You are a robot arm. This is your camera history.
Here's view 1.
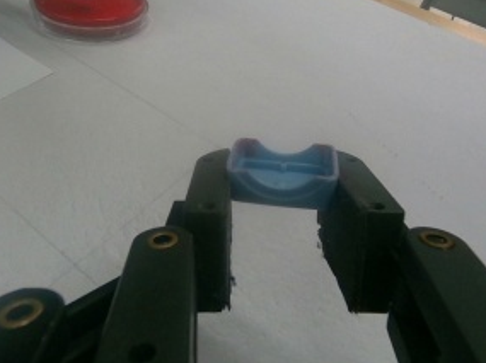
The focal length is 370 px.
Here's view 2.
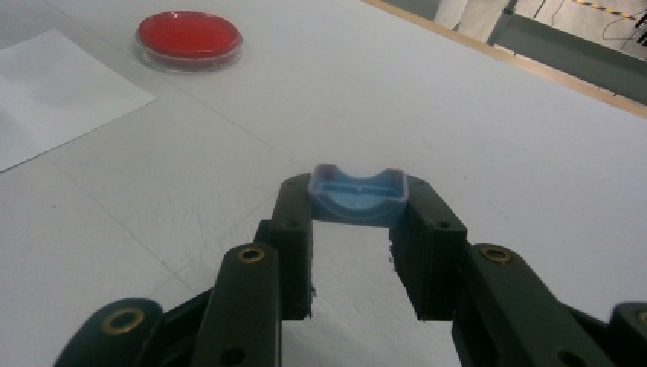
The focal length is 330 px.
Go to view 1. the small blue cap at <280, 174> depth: 0.093m
